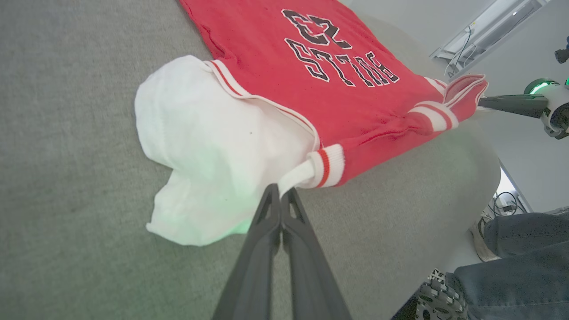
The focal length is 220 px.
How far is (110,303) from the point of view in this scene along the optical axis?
115mm

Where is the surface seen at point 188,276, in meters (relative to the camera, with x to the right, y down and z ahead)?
(-0.061, 0.068, 0.137)

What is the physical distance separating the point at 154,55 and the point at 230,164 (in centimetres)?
14.8

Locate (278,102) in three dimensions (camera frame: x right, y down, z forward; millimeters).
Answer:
(-6, -67, 219)

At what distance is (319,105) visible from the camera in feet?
0.817

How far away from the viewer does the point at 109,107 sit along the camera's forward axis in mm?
159

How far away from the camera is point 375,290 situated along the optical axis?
7.74 inches

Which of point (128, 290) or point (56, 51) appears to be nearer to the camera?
point (128, 290)

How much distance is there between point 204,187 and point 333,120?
0.526 ft

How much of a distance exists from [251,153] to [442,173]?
328 millimetres

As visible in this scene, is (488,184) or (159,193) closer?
(159,193)

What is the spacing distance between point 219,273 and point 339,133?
0.174 meters

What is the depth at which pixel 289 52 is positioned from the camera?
0.278m

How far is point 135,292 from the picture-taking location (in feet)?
0.400

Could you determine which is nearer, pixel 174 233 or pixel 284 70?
pixel 174 233

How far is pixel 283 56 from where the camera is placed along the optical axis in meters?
0.268

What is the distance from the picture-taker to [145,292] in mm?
124

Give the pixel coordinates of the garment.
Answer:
[284,111]
